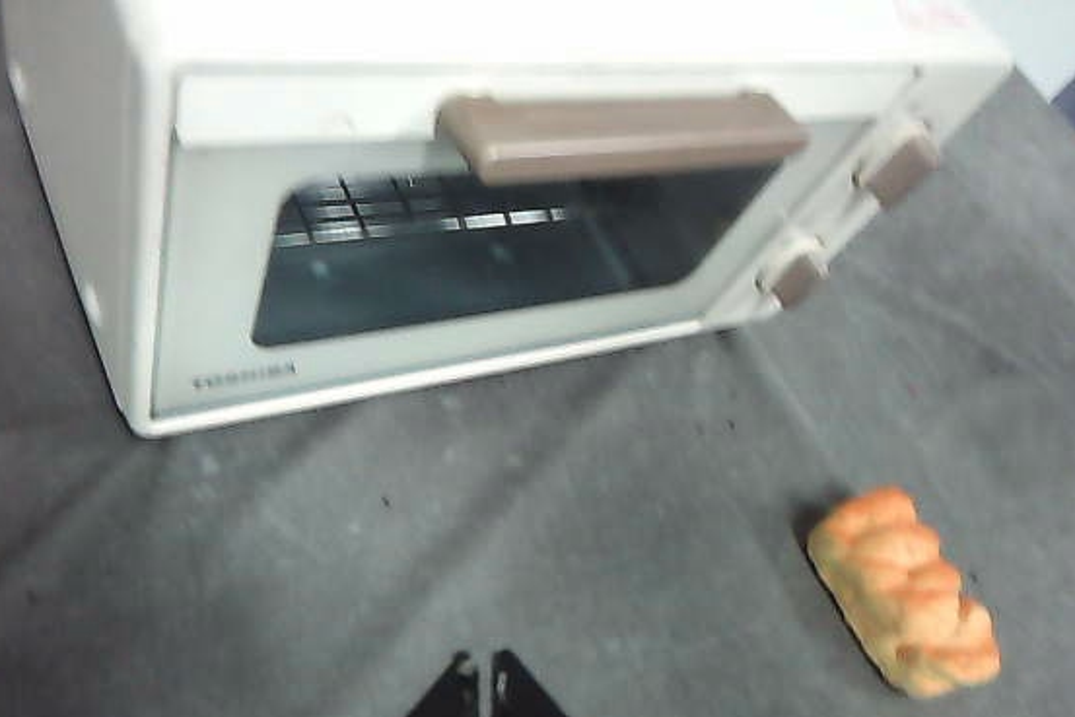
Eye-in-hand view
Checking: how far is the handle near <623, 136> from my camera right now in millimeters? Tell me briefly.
Roughly 267 millimetres from the viewpoint.
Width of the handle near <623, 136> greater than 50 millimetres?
No.
